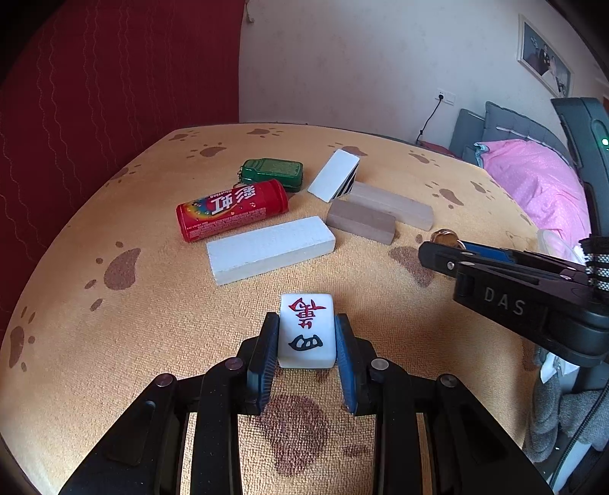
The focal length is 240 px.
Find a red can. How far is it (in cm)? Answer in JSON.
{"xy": [238, 206], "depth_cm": 17.3}
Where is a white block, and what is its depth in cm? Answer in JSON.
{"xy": [250, 253], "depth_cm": 15.2}
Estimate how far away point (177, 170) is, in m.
0.26
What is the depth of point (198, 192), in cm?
22.5
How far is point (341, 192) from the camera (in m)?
0.23
